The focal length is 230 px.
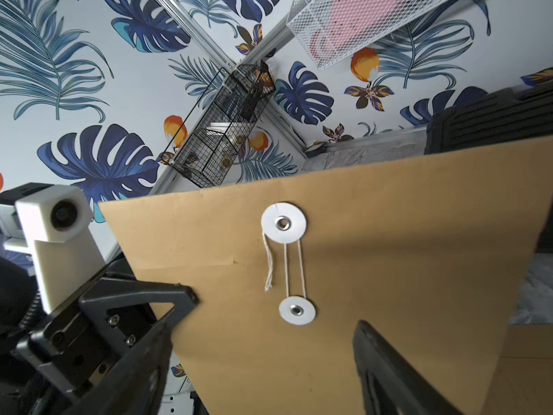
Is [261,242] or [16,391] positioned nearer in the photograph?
[261,242]

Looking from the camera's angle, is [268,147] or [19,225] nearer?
[19,225]

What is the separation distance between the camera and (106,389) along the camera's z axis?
2.40 inches

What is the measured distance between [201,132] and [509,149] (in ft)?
2.324

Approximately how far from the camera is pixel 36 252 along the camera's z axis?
5.96 inches

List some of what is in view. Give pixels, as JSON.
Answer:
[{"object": "white string", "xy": [287, 269]}]

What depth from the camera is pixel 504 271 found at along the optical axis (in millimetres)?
121

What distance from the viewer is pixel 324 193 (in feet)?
0.395

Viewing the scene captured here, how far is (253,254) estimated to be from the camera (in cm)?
14.4

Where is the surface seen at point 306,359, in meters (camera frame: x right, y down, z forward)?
(0.023, 0.112, 0.188)

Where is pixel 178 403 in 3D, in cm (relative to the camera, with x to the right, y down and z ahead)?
(-18.9, 34.7, 43.9)

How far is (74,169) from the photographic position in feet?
1.805

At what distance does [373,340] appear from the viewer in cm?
8.3

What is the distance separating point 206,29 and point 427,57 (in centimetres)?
59.9

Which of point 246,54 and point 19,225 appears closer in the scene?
point 19,225

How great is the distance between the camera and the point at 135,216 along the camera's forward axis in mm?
148

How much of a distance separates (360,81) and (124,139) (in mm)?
654

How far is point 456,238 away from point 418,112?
629mm
